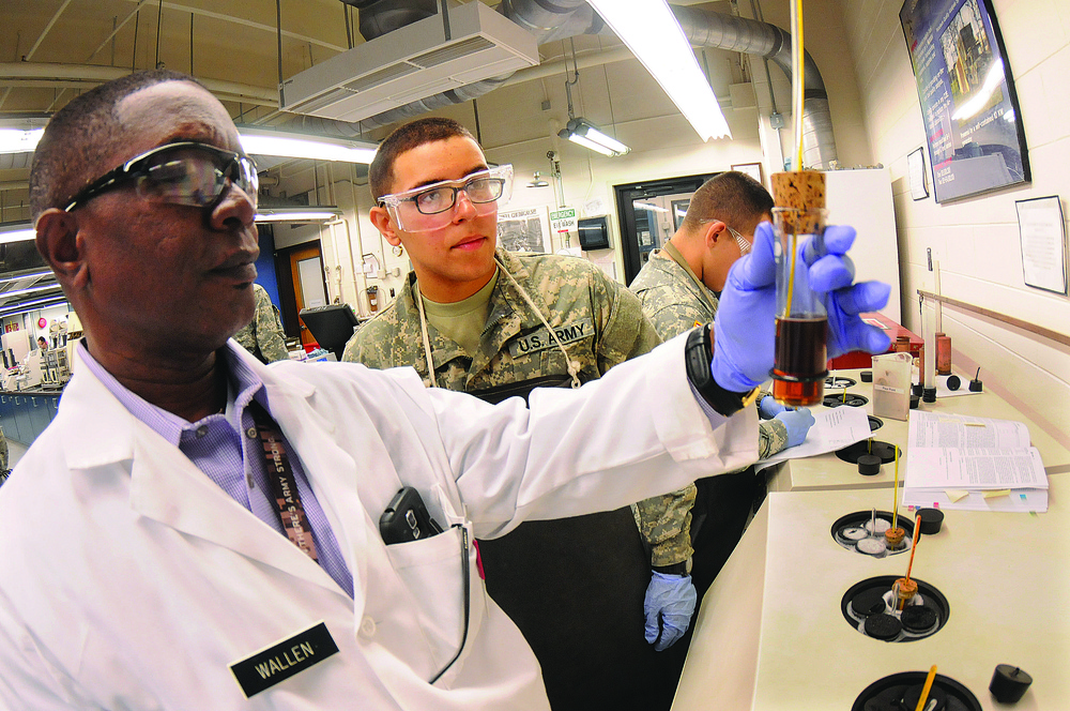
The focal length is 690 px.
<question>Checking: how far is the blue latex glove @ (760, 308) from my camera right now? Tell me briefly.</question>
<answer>The z-distance from the camera to the blue latex glove @ (760, 308) is 49.6 centimeters.</answer>
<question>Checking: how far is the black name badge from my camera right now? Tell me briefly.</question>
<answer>The z-distance from the camera to the black name badge is 44.1 centimeters.</answer>
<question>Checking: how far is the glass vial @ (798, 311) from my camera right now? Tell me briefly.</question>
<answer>The z-distance from the camera to the glass vial @ (798, 311) is 43.5 centimeters.</answer>
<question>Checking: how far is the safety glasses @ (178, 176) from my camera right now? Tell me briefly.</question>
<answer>The z-distance from the camera to the safety glasses @ (178, 176) is 47.0 centimeters.</answer>
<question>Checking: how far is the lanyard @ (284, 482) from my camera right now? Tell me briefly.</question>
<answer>The z-distance from the camera to the lanyard @ (284, 482) is 52.6 centimeters.</answer>
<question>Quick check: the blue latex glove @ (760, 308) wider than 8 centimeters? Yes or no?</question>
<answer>Yes</answer>
